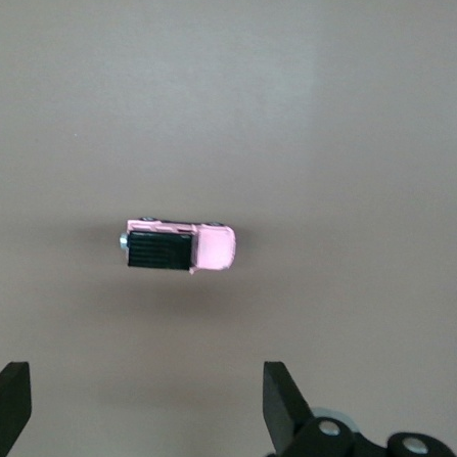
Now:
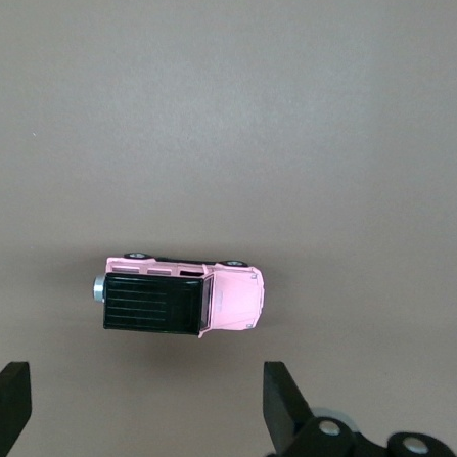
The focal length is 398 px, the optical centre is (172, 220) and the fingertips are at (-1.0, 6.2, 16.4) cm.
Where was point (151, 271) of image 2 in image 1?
[158, 229]
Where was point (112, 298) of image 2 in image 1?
[134, 246]
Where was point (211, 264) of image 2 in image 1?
[198, 224]
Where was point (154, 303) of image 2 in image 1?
[161, 250]
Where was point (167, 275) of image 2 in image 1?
[169, 232]
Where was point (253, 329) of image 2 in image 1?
[228, 270]
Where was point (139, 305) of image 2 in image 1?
[151, 251]
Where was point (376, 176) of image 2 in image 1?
[317, 159]
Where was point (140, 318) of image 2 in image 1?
[152, 260]
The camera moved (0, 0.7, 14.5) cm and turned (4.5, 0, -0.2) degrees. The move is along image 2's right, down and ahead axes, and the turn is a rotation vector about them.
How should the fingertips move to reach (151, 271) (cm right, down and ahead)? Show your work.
In image 1: (158, 229)
Lens distortion: small, but there's too little parallax to triangulate reliably
Depth by eye ≈ 29.9 cm
Right of the camera = (x - centre x) * depth / focal length = (151 - 172) * 29.9 / 398 = -1.6 cm
Down from the camera = (y - centre y) * depth / focal length = (271 - 220) * 29.9 / 398 = 3.8 cm
Offset = (right, down, depth) - fingertips = (-1.6, 3.8, 29.9) - (-1.0, 6.2, 16.4) = (-0.6, -2.4, 13.5) cm
If I closed now, would that point be between the fingertips? no
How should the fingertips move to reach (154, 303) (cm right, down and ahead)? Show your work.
In image 1: (161, 250)
Lens distortion: small
Without the rotation = (161, 250) rotated by (-4.5, 0, 0.2) degrees = (161, 282)
Parallax in y = 282 - 303 = -21 px
Pixels from centre = 282 - 220 = 62 px
Depth = (focal length * move down - pixels from centre * move ahead) / parallax = (398 * 0.7 - 62 * 14.5) / (-21) = (278.6 - 899) / (-21) = -620.4 / (-21) = 29.5 cm
Right of the camera = (x - centre x) * depth / focal length = (154 - 172) * 29.5 / 398 = -1.3 cm
Down from the camera = (y - centre y) * depth / focal length = (303 - 220) * 29.5 / 398 = 6.2 cm
Offset = (right, down, depth) - fingertips = (-1.3, 6.2, 29.5) - (-1.0, 6.2, 16.4) = (-0.3, 0.0, 13.1) cm
If I closed now, would that point be between the fingertips? no
